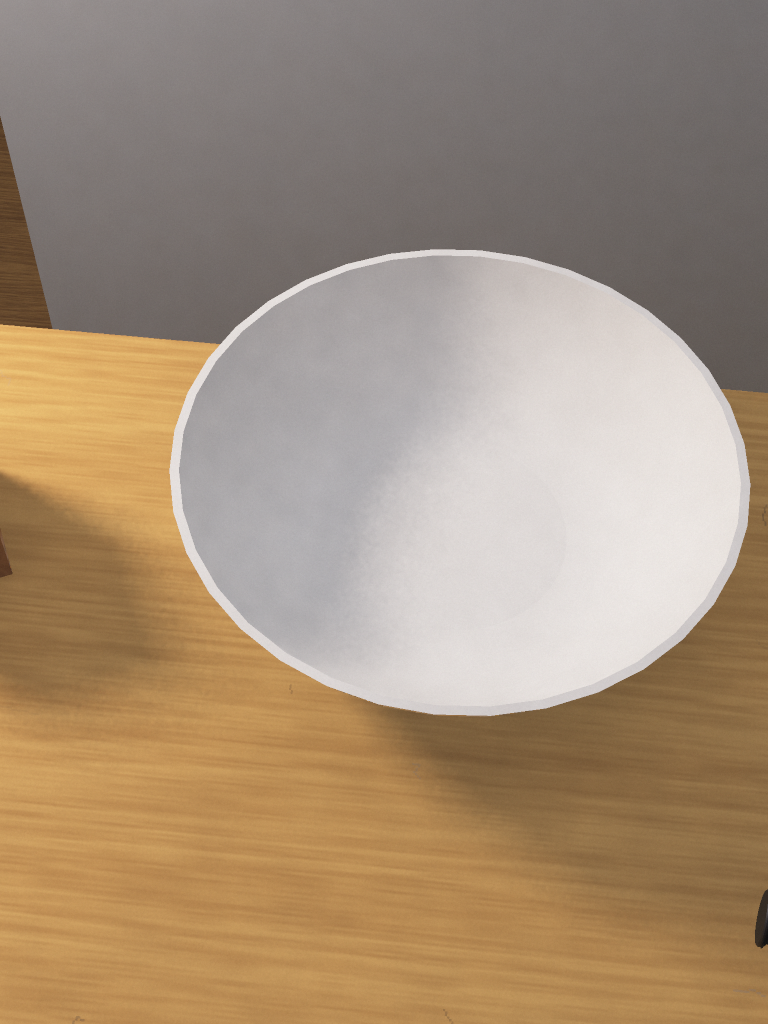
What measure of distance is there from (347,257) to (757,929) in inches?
26.74

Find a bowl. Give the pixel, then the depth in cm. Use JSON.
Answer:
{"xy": [459, 482], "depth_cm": 53.3}

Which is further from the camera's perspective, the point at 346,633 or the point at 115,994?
the point at 346,633

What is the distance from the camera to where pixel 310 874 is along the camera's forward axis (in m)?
0.454

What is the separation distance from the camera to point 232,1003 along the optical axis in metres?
0.432

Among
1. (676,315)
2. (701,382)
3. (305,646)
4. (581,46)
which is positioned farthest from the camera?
(676,315)

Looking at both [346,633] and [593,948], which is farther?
[346,633]

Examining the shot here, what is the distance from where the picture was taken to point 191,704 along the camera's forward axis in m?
0.486

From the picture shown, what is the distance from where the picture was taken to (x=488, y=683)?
1.557ft

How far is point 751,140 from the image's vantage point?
0.914 metres

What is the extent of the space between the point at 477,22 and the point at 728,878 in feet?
1.862

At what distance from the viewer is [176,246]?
104.0cm

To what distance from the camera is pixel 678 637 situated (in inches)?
17.66

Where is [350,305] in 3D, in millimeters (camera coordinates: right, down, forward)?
(-12, -73, 538)

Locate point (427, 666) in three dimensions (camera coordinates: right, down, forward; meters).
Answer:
(0.014, 0.049, 0.485)

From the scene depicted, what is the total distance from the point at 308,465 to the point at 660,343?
5.06 inches

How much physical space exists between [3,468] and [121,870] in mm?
160

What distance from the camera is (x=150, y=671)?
1.617ft
